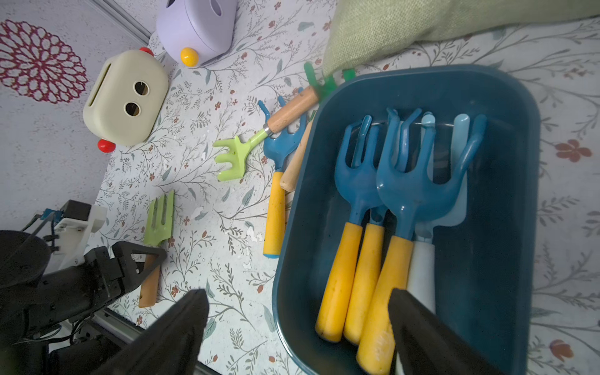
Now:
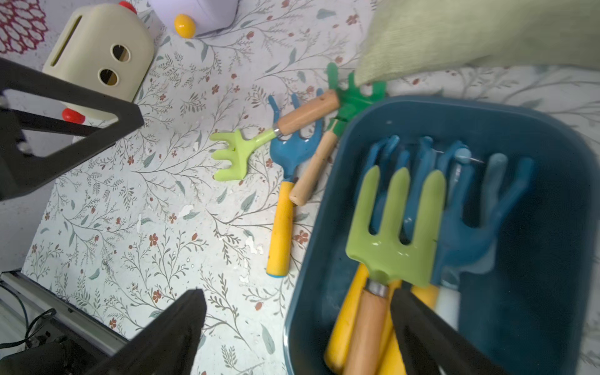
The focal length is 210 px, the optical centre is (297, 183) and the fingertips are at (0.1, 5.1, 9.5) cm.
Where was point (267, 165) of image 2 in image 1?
[262, 162]
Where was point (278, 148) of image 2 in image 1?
[270, 146]
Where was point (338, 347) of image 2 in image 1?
[326, 313]
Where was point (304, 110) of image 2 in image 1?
[288, 108]
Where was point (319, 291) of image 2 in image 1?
[311, 266]
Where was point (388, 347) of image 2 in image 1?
[371, 304]
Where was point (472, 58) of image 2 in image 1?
[418, 32]
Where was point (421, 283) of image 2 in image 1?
[397, 240]
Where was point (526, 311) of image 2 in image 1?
[494, 253]
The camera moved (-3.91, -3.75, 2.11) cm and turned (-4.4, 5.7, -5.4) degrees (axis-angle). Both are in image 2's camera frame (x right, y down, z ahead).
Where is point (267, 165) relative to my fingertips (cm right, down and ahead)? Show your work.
In image 1: (262, 162)
Lens distortion: small
With the camera's turn undone = (262, 162) rotated by (4.4, -5.7, 5.4) degrees = (243, 141)
Parallax in x = 243 - 267 = -24 px
Pixels from centre = 243 - 297 = -54 px
Depth = (focal length * move right - pixels from centre * move ahead) / parallax = (210 * (-3.91) - (-54) * 2.11) / (-24) = (-821.1 - (-113.94)) / (-24) = -707.16 / (-24) = 29.5 cm
Right of the camera ~ -4.3 cm
Down from the camera ~ -2.4 cm
From the fingertips = (right, down, depth) - fingertips = (-4.3, -2.4, 29.5) - (0.1, 5.1, 9.5) = (-4.4, -7.5, 20.0) cm
Would the fingertips close on that exact spot? no
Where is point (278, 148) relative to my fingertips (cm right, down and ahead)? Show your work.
In image 1: (270, 146)
Lens distortion: small
With the camera's turn undone = (270, 146) rotated by (4.4, -5.7, 5.4) degrees = (252, 125)
Parallax in x = 252 - 278 = -26 px
Pixels from centre = 252 - 297 = -45 px
Depth = (focal length * move right - pixels from centre * move ahead) / parallax = (210 * (-3.91) - (-45) * 2.11) / (-26) = (-821.1 - (-94.95)) / (-26) = -726.15 / (-26) = 27.9 cm
Right of the camera ~ -2.5 cm
Down from the camera ~ -4.3 cm
From the fingertips = (right, down, depth) - fingertips = (-2.5, -4.3, 27.9) - (0.1, 5.1, 9.5) = (-2.6, -9.4, 18.4) cm
Would the fingertips close on that exact spot? no
